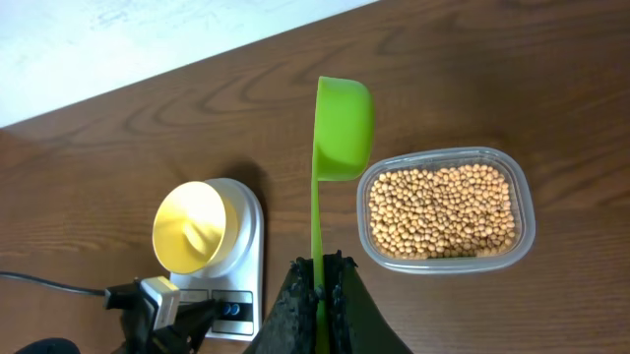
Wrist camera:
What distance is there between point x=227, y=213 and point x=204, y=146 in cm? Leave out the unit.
20.1
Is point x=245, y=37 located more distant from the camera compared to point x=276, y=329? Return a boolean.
True
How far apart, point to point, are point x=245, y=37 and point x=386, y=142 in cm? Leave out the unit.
32.9
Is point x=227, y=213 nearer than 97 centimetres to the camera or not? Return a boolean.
True
